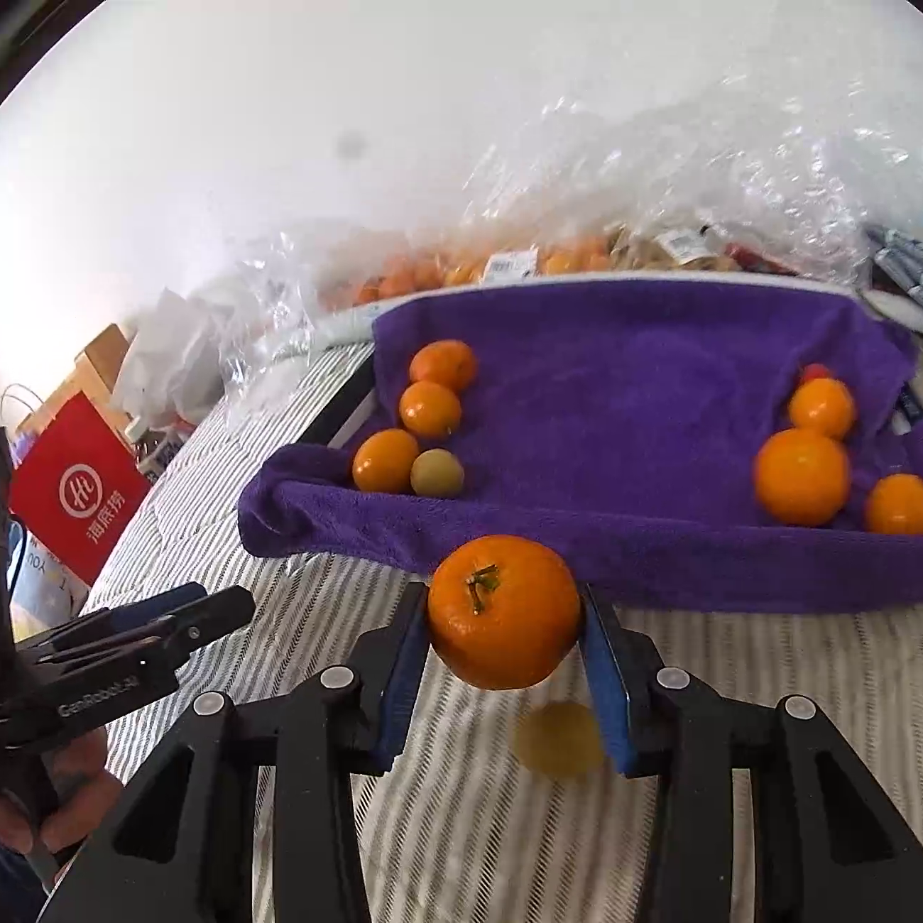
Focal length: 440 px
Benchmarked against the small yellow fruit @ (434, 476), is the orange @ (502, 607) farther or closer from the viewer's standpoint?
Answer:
closer
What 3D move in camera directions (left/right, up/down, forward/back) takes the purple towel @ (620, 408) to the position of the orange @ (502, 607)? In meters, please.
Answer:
0.06 to the left, 0.07 down, 0.12 back
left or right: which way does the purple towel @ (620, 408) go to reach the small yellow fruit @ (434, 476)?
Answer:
left
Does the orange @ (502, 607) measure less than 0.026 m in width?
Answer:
No
